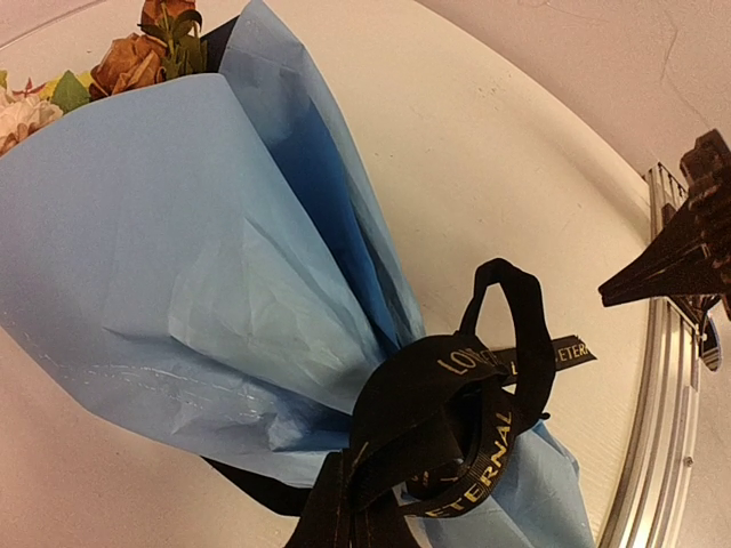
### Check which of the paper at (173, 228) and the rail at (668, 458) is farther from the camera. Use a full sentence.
Seen from the camera, of the paper at (173, 228) and the rail at (668, 458) the further one is the rail.

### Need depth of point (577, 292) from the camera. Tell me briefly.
The distance between the lens and point (577, 292) is 30.6 centimeters.

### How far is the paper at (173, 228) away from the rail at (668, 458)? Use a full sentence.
The 3D distance between the paper at (173, 228) and the rail at (668, 458) comes to 40.4 centimeters.

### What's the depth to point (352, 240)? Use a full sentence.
The estimated depth of point (352, 240) from the camera is 16.8 centimeters.

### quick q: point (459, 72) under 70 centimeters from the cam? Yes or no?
Yes.

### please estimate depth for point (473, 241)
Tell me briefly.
Point (473, 241) sits 29.1 centimeters from the camera.

